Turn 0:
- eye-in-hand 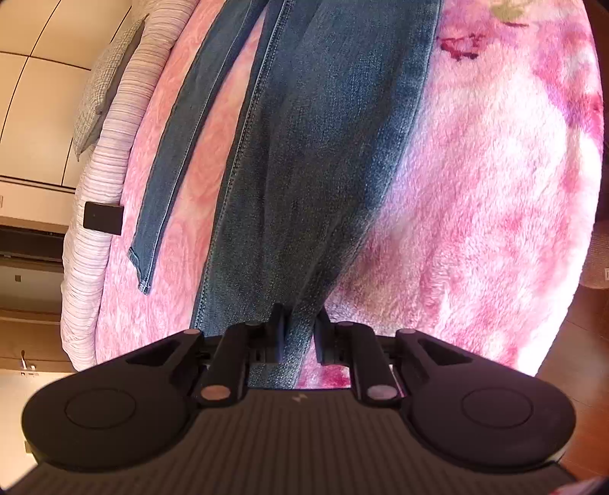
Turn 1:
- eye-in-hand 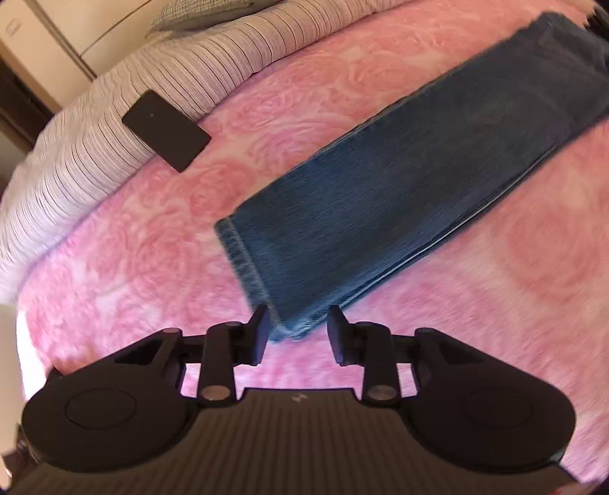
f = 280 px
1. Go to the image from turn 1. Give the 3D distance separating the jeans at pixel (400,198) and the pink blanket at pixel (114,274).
38.0 cm
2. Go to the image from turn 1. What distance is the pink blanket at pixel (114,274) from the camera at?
34.1 cm
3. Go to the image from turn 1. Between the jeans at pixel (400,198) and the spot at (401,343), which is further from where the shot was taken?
the jeans at pixel (400,198)
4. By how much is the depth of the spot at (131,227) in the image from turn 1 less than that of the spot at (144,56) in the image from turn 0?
16.7 cm
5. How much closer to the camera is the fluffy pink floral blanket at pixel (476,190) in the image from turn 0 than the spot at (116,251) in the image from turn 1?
24.6 cm
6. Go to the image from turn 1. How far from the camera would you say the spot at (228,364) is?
7.5 cm
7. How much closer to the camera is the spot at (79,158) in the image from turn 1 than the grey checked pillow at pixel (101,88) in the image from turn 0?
17.9 cm
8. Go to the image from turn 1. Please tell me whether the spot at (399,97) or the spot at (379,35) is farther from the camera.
the spot at (379,35)
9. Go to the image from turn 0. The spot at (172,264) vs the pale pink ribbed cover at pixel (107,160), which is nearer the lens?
the spot at (172,264)
